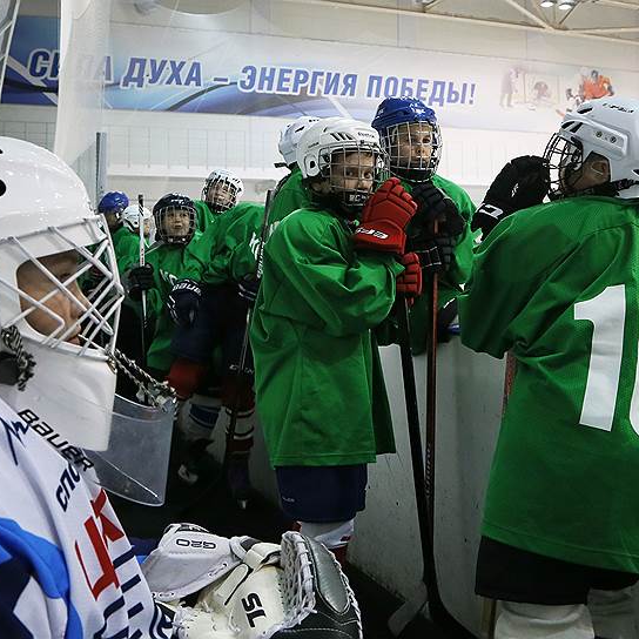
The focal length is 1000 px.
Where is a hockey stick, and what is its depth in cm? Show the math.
Location: (431, 397)
Opposite edges: (431, 524), (435, 221)
Apparent size = sqrt((435 - 431)^2 + (524 - 221)^2) = 303 px
Physical size: about 77.7 cm
Depth = focal length * physical size / apparent size = 1000 * 77.7 / 303 = 256.4 cm
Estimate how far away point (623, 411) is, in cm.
185.9
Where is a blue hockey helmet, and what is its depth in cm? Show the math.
Location: (409, 136)
Opposite edges: (395, 98), (424, 179)
Apparent size = sqrt((424 - 395)^2 + (179 - 98)^2) = 86 px
Physical size: about 23.4 cm
Depth = focal length * physical size / apparent size = 1000 * 23.4 / 86 = 272.1 cm
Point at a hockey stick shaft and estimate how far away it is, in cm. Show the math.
Location: (418, 466)
Opposite edges: (402, 300), (435, 617)
Apparent size = sqrt((435 - 402)^2 + (617 - 300)^2) = 319 px
Physical size: about 80.5 cm
Depth = focal length * physical size / apparent size = 1000 * 80.5 / 319 = 252.4 cm
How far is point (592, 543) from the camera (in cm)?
185.8
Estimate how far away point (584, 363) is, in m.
1.890
